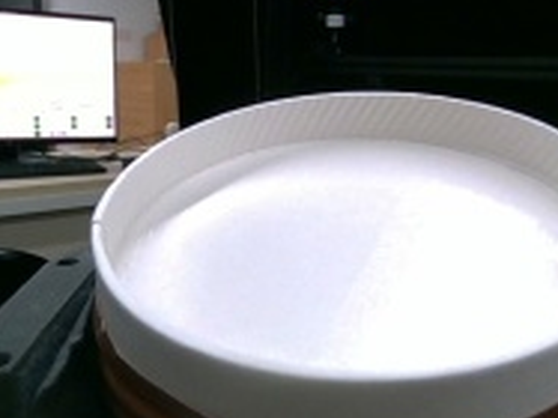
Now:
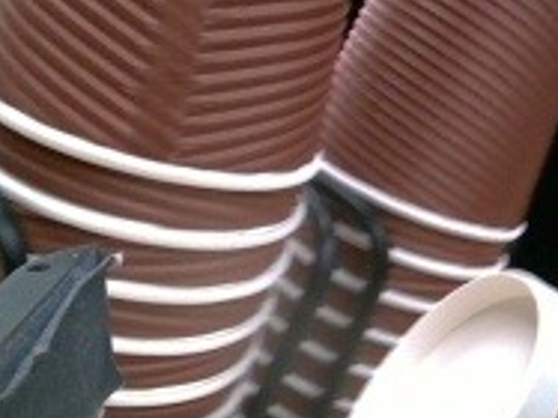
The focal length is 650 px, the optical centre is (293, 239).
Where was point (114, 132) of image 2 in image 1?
out of view
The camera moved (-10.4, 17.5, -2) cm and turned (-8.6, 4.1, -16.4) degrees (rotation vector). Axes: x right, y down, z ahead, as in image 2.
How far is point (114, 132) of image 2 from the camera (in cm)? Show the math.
In image 1: out of view, so can't triangulate
Depth by eye ≈ 12.6 cm
